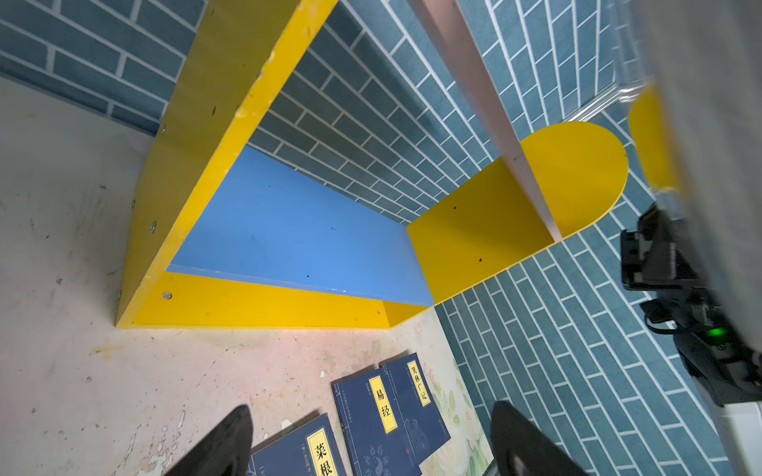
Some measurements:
Is the blue board seen at (279,232) left or right of the gripper, and by how much?
Answer:
Left: 116 mm.
Report the depth value at the blue board seen at (279,232).
Answer:
347 mm.
